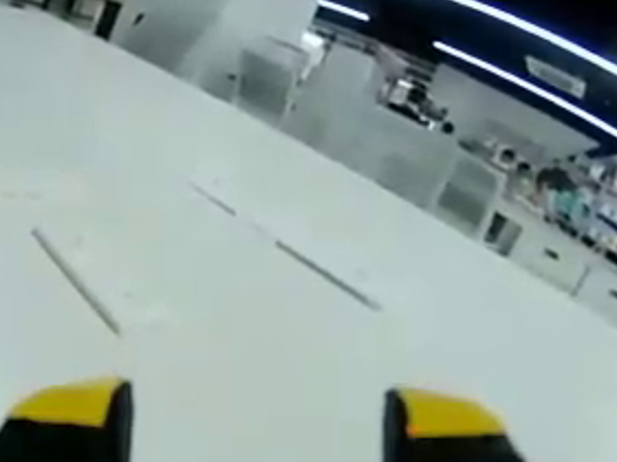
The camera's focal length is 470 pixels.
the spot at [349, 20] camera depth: 4.85 metres
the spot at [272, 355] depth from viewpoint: 0.28 metres
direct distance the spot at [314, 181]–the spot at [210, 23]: 2.33 metres
